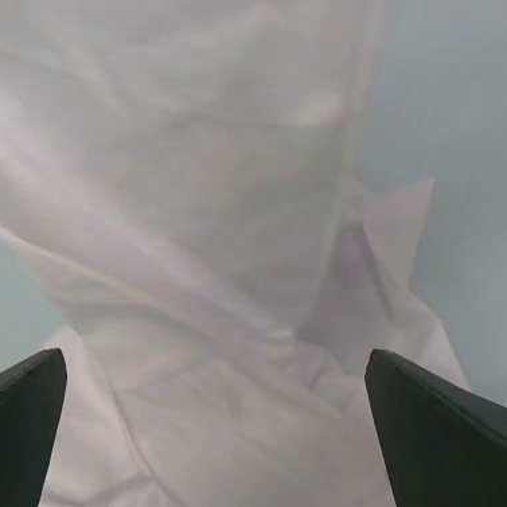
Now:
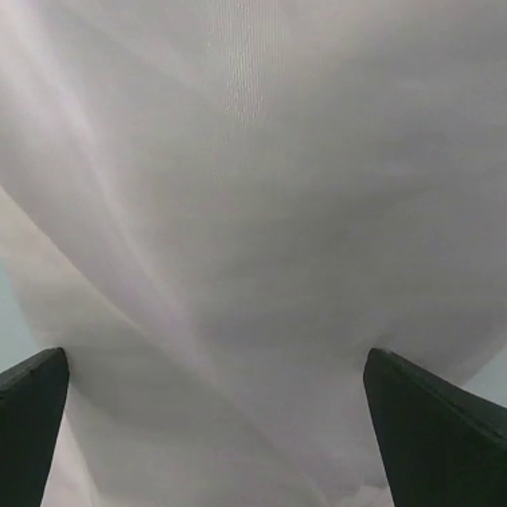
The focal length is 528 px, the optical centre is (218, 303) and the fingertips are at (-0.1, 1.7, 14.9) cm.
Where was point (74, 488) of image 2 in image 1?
[106, 422]
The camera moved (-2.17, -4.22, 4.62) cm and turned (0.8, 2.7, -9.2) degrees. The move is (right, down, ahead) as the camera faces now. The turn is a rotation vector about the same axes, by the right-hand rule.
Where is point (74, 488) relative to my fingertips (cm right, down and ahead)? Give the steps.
Same point in image 1: (106, 422)
Lens distortion: small
With the camera's turn undone = (106, 422) rotated by (-0.8, -2.7, 9.2) degrees = (61, 409)
Shift in y = 409 − 488 = -79 px
Pixels from centre = 409 − 303 = 106 px
Depth = (focal length × move down − pixels from centre × move ahead) ÷ shift = (528 × (-4.22) − 106 × 4.62) ÷ (-79) = (-2228.16 − 489.72) ÷ (-79) = -2717.88 ÷ (-79) = 34.4 cm
Right of the camera ≈ -9.5 cm
Down from the camera ≈ 12.2 cm
From the fingertips = (right, down, depth) − fingertips = (-9.5, 12.2, 34.4) − (-0.1, 1.7, 14.9) = (-9.4, 10.5, 19.5) cm
If I closed now, would that point be between the fingertips? no
